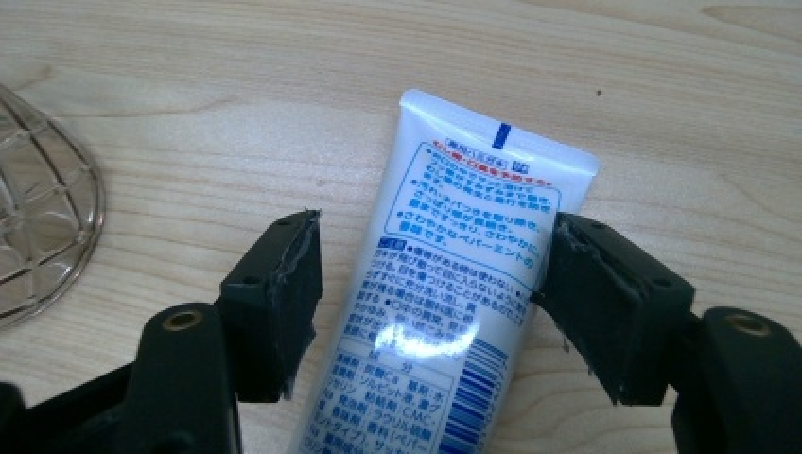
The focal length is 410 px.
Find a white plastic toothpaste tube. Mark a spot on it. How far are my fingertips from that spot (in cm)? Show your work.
Where the fingertips would meet: at (432, 250), depth ≈ 11.2 cm
White plastic toothpaste tube: at (483, 180), depth ≈ 11.5 cm
Forward = object depth − fingertip depth = 11.5 − 11.2 = 0.3 cm
Right of the fingertips ≈ 1.4 cm
Down from the fingertips ≈ -1.9 cm
Distance = √(forward² + right² + down²) = √(0.3² + 1.4² + (-1.9)²) = 2.4 cm
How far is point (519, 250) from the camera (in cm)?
10.0
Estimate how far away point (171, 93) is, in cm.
13.6
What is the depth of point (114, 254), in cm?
12.3
